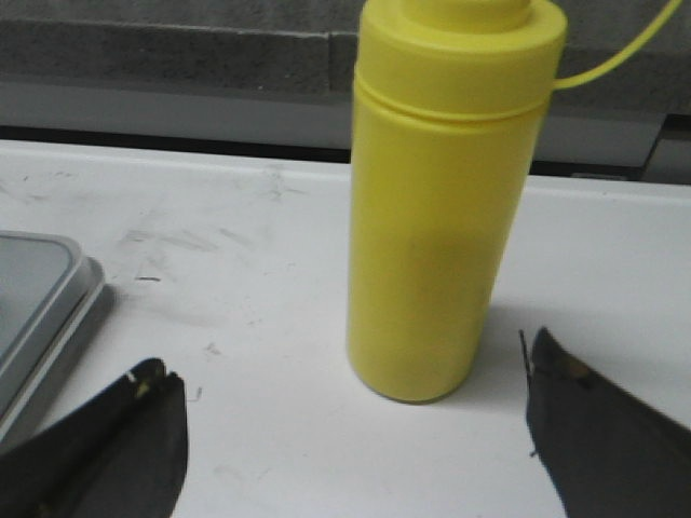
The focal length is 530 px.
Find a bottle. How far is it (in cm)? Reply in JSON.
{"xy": [455, 75], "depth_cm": 13.6}
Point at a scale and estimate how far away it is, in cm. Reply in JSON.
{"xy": [56, 297], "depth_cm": 24.5}
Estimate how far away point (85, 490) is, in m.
0.077
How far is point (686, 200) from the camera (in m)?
0.365
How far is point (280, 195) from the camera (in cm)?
36.6
